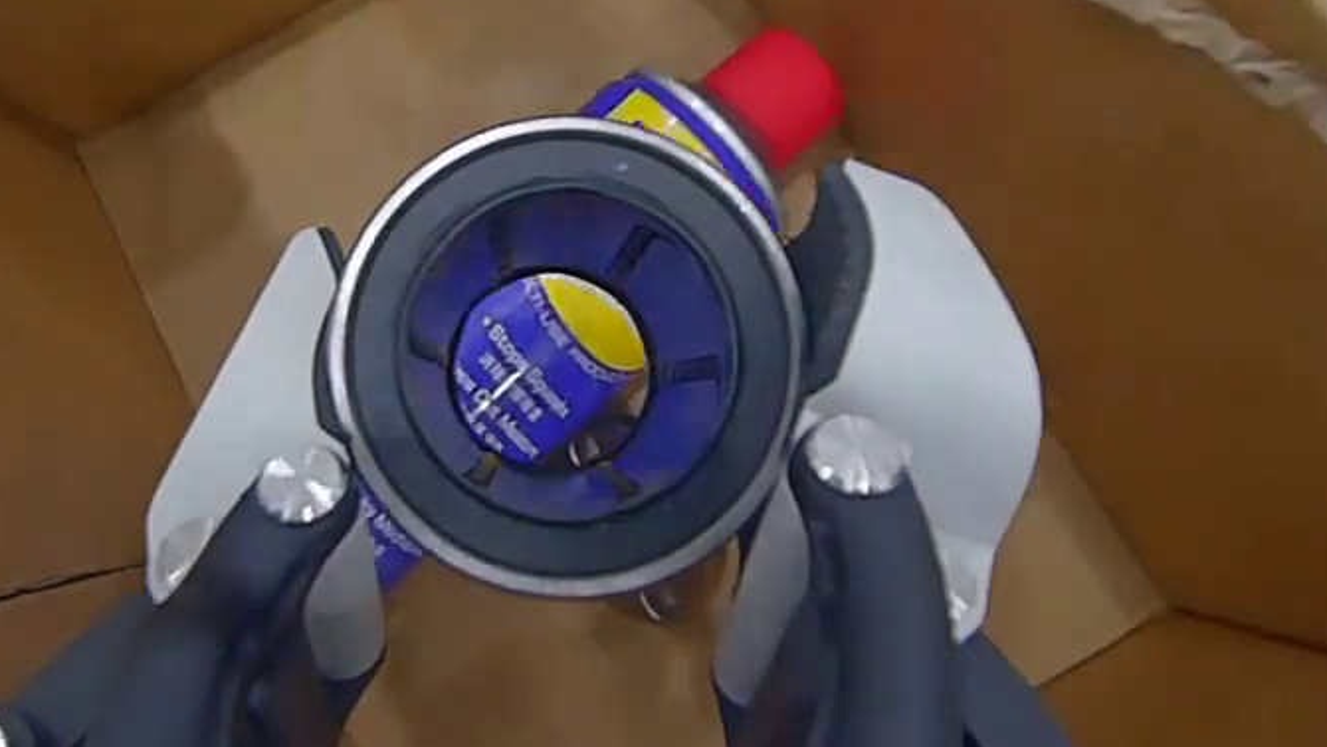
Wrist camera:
**Depth of the cylinder at (567,159) from the viewer? Use mm.**
Roughly 97 millimetres.

**Tell me how wide the cylinder at (567,159) is. Use mm.**
Roughly 47 millimetres.

**The can at (771,84) is how far from the camera? Use mm.**
Roughly 265 millimetres.

